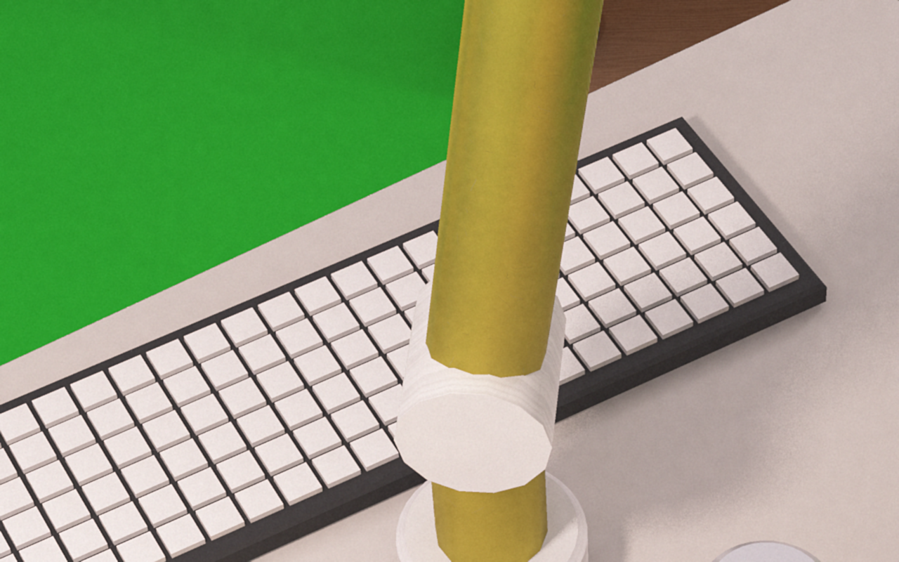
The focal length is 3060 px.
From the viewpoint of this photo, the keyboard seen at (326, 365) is 1.39 m away.
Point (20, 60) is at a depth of 2.68 m.
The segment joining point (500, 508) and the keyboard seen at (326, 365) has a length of 0.17 m.
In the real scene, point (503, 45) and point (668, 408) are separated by 0.37 m, point to point.
